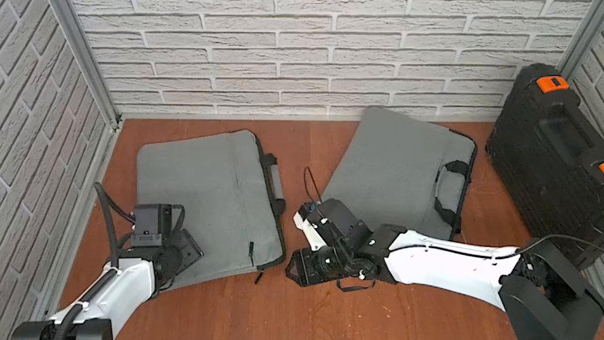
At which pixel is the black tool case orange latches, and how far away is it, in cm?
(567, 185), 85.5 cm
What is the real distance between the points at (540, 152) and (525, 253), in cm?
48.6
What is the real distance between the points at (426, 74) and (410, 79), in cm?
4.2
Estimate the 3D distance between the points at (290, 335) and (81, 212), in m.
0.610
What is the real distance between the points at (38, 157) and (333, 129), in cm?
69.5
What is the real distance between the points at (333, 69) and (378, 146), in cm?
23.1
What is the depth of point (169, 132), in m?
1.202
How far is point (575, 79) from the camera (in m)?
1.115
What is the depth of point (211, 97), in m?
1.222
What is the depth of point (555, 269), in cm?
49.7
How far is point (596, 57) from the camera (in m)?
1.038
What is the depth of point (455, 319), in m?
0.890
